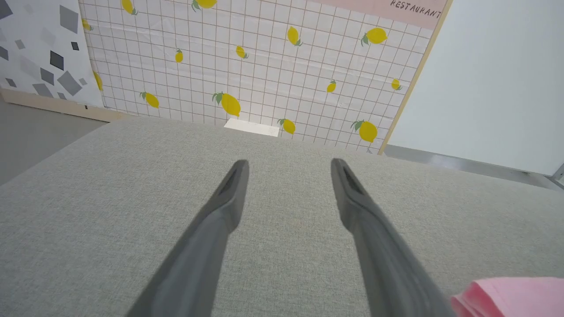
Q: What distance is the point at x=220, y=61 from the camera at? No need to be exact.
A: 82 cm
Q: Give the depth of the point at x=49, y=21 relative to the camera. No need to be exact.
A: 77 cm
Q: Please compare the point at x=472, y=136 and the point at x=56, y=31 and say which is nearer to the camera.
A: the point at x=56, y=31
Q: What's the as-the-crow-flies distance from the point at x=56, y=31 to the point at x=60, y=98? No need to be exact.
A: 32 cm
Q: How much is the distance from the point at x=341, y=100 to the point at x=472, y=136? No need to be exact.
A: 78 cm
Q: Tell me how far into the scene the point at x=60, y=98 sits, measured from the camera. No need to be exact.
A: 96 cm
Q: I'd like the distance from the camera to the point at x=234, y=53. No need to be exact.
A: 80 cm
Q: depth from camera for the point at x=341, y=100
No need to be exact.
A: 86 cm
